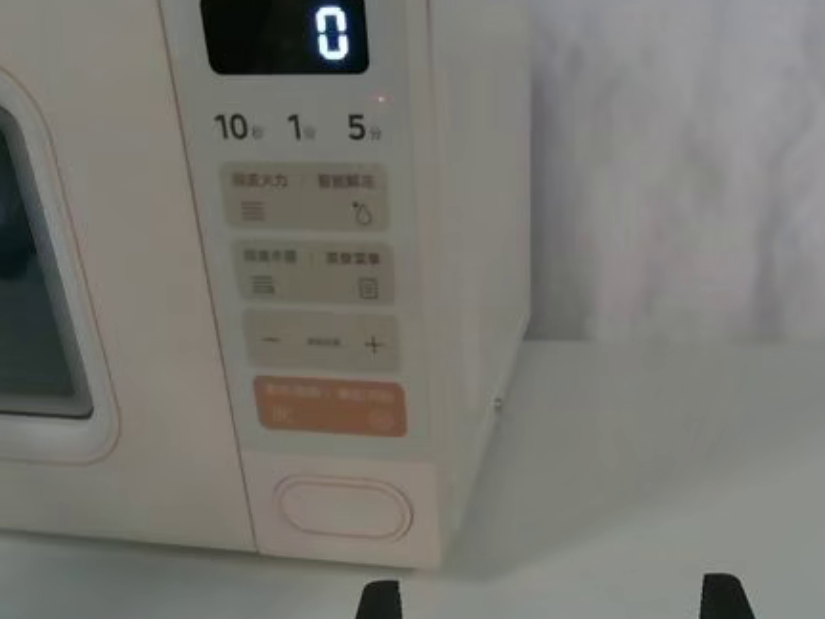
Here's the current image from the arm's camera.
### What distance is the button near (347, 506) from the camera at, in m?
About 0.300 m.

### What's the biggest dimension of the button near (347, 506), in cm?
About 5.6 cm.

